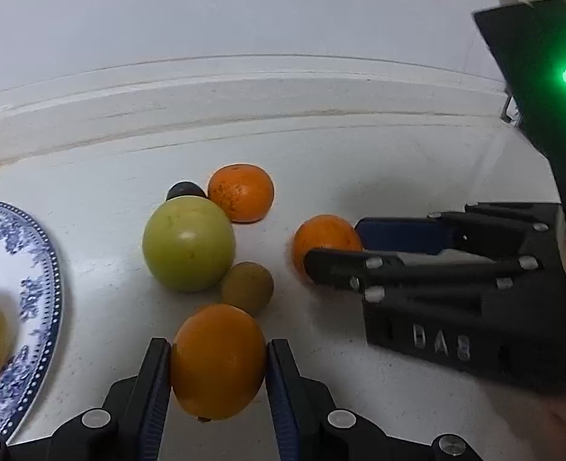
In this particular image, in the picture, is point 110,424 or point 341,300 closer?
point 110,424

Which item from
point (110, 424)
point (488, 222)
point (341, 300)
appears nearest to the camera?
point (110, 424)

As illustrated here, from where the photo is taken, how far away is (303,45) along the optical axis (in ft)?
1.129

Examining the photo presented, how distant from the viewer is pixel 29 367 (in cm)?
13.0

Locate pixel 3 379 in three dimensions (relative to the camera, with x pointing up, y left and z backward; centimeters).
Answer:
(-6.7, 12.4, -12.4)

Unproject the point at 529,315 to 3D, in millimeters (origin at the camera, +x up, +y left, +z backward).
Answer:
(-21, -70, -86)

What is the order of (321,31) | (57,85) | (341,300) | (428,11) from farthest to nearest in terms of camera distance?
1. (428,11)
2. (321,31)
3. (57,85)
4. (341,300)

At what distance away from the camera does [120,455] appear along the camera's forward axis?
0.207 feet

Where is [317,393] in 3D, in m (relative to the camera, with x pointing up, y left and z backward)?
(-0.042, -0.010, -0.092)

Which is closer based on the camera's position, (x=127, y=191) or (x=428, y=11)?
(x=127, y=191)

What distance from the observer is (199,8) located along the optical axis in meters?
0.275

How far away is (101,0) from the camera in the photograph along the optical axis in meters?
0.231

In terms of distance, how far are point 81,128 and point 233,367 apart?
272mm

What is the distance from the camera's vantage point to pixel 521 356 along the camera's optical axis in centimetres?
8.0

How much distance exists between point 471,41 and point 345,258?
458 millimetres

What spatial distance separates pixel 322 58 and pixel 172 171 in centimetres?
20.5

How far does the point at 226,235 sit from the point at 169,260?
0.031 meters

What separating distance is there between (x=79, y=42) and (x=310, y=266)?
253 mm

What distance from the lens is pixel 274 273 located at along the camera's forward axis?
0.216 metres

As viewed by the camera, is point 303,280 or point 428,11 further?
point 428,11

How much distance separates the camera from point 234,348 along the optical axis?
10.6 cm

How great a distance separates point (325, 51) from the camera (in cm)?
35.9

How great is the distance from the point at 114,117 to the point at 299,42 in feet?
0.631
